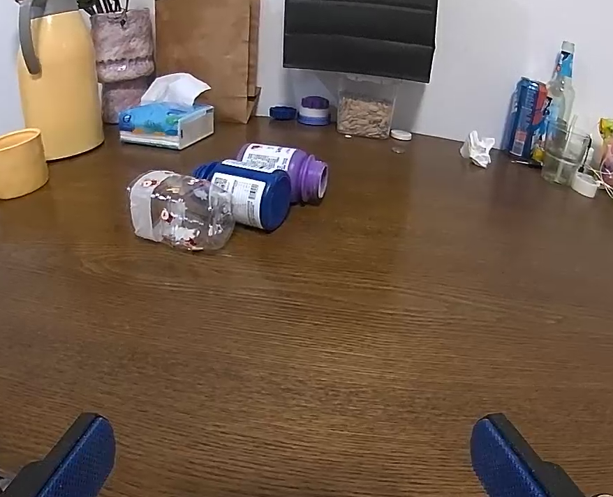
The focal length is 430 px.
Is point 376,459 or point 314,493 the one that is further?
point 376,459

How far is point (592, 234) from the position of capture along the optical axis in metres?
0.53

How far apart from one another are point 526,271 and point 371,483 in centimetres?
30.7

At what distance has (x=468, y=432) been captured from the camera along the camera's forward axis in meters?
0.25

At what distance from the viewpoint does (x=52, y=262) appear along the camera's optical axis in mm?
375

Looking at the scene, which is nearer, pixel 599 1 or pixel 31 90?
pixel 31 90

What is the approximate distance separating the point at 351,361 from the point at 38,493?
0.828ft

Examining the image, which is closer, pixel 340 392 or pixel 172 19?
pixel 340 392

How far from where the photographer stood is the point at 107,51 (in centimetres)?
69.9

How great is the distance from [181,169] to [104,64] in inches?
13.82

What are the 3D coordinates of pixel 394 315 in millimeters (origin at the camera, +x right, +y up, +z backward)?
(73, -54, -345)

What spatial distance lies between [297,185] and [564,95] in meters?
0.62

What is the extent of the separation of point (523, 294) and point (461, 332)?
0.11m

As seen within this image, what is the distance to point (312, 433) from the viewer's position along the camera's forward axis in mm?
244

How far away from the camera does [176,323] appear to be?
1.040 feet

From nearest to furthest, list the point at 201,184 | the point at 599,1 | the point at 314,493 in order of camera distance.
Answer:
the point at 314,493
the point at 201,184
the point at 599,1

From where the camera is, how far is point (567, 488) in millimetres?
66

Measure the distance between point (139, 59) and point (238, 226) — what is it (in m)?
0.52

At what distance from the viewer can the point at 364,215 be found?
49.2 centimetres

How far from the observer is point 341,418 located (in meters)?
0.25

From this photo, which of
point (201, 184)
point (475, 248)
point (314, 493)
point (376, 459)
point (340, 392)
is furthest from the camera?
point (475, 248)

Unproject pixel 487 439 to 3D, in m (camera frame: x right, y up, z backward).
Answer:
(0.047, -0.048, -0.096)

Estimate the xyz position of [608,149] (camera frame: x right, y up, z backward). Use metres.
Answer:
(0.617, 0.218, -0.708)
